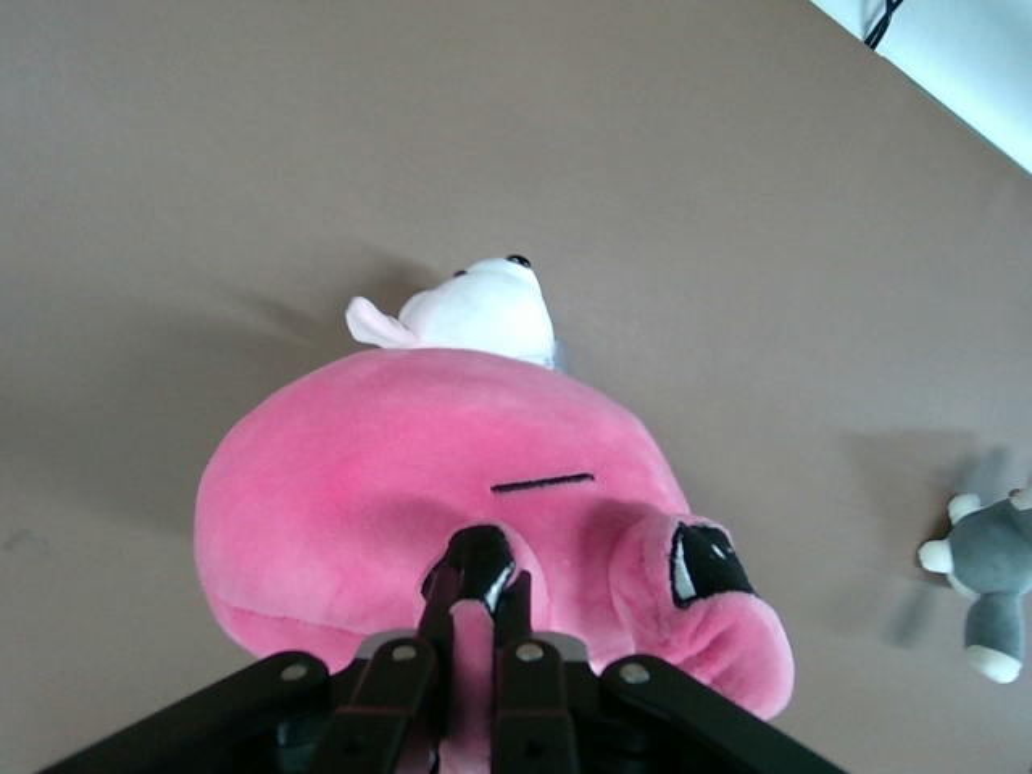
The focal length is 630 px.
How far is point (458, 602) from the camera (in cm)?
13.6
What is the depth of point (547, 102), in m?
0.511
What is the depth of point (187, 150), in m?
0.433
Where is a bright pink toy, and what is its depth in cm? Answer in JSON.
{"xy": [339, 491], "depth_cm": 18.9}
